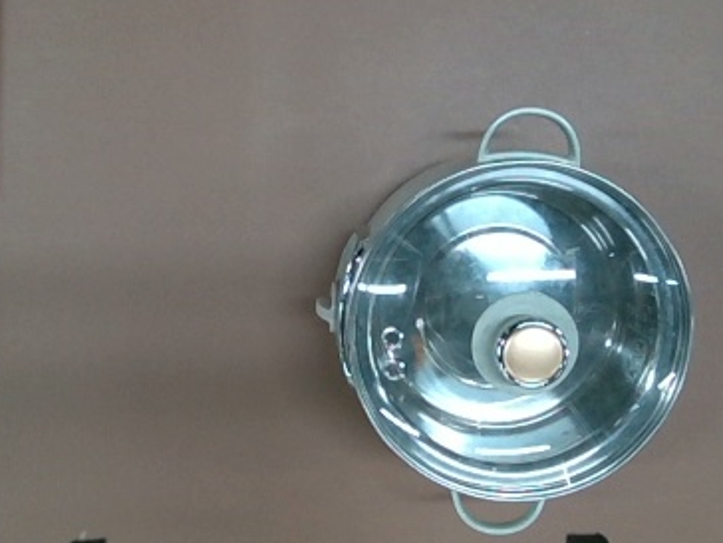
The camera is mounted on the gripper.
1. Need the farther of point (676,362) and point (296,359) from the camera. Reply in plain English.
Of point (676,362) and point (296,359), the more distant from the viewpoint is point (296,359).
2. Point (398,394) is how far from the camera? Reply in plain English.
Point (398,394) is at a depth of 0.562 m.
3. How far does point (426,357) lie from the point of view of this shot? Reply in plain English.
Measured from the camera, point (426,357) is 0.616 m away.
